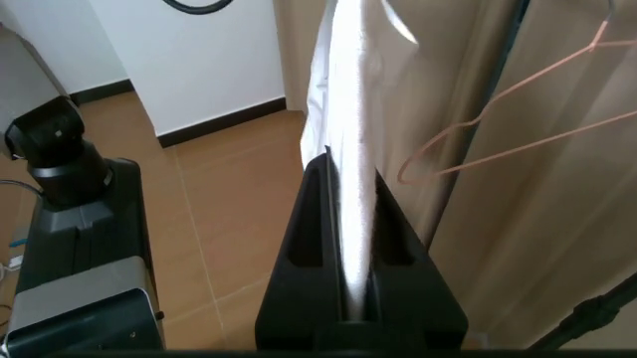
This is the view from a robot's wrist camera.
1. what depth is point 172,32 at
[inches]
59.9 inches
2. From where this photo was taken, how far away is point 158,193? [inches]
65.4 inches
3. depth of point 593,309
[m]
0.410 metres
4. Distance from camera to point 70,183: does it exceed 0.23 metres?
yes
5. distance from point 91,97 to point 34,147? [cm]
219.6 centimetres
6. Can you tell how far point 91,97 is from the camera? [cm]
215.0 centimetres
